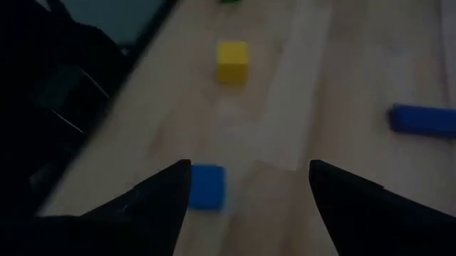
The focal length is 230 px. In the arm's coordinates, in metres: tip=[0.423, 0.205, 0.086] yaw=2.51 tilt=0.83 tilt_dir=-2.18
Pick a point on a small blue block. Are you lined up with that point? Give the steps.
Small blue block: pixel (208, 174)
Going straight down, the gripper lands at: (245, 201)
Offset right in the picture ≈ -0.029 m
Offset up in the picture ≈ 0.015 m
Picture right, in the arm's axes = (cos(yaw), sin(yaw)) = (cos(2.51), sin(2.51)) = (-0.807, 0.590)
Picture up, in the arm's axes = (-sin(yaw), cos(yaw)) = (-0.590, -0.807)
Move = offset right × picture right + offset up × picture up = -0.029 × (-0.807, 0.590) + 0.015 × (-0.590, -0.807) = (0.015, -0.029) m
New position = tip + move = (0.423, 0.205) + (0.015, -0.029) = (0.438, 0.176) m
Distance to move = √(0.015² + (-0.029)²) = 0.033 m
Lined up (within 0.02 m)? 0.033 ≥ 0.02, so no
